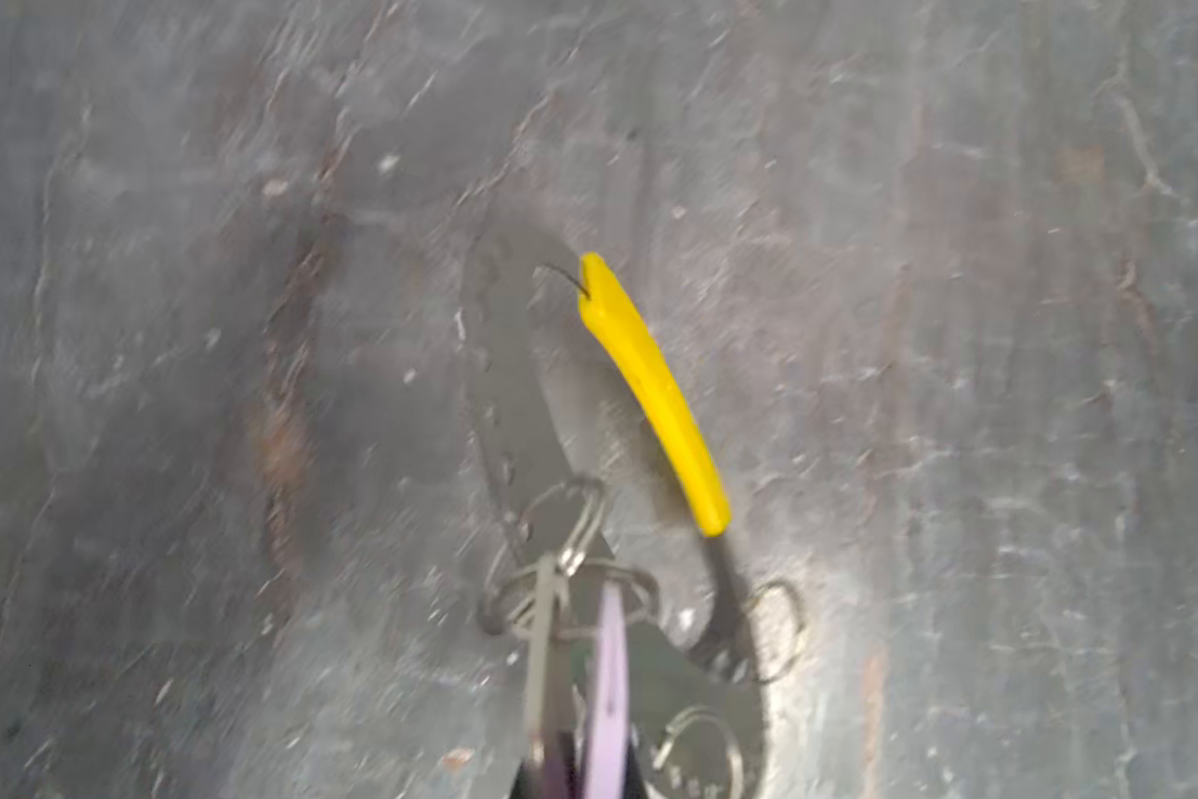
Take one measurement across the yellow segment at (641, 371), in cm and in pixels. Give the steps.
Physical size ≈ 8.0 cm
Edge pixels: (581, 263), (727, 524)
Size in pixels = √((727 - 581)² + (524 - 263)²) = 299 px
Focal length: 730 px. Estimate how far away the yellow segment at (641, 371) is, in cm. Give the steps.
Depth = focal length · physical size / size in pixels = 730 · 8.0 / 299 = 19.5 cm
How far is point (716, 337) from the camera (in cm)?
21.3
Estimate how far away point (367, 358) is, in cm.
18.9
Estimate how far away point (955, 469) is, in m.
0.22
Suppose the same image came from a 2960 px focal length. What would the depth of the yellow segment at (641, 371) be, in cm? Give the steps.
Depth = focal length · physical size / size in pixels = 2960 · 8.0 / 299 = 79.2 cm
